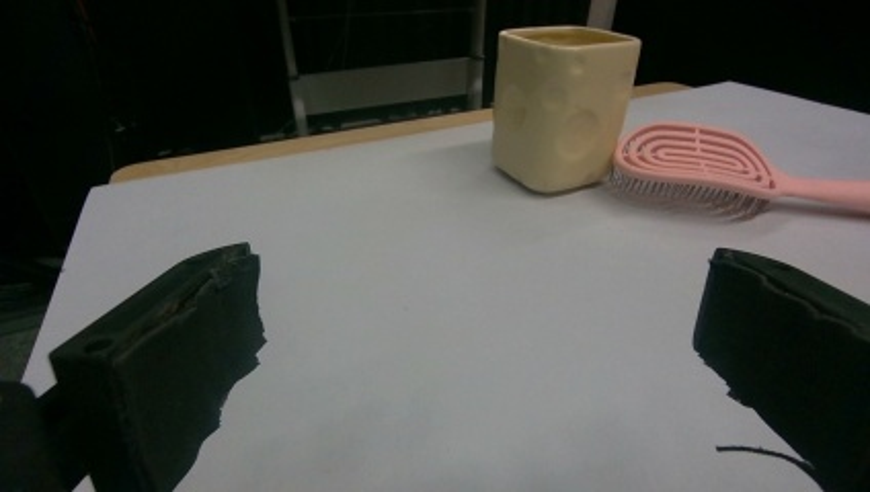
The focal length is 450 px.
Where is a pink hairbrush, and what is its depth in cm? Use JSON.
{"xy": [690, 165], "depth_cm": 32.0}
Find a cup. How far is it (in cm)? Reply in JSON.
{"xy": [567, 68], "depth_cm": 29.3}
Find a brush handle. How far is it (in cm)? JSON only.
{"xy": [846, 193], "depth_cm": 31.6}
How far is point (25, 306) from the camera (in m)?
1.22
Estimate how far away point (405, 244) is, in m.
0.29
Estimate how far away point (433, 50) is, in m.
1.85
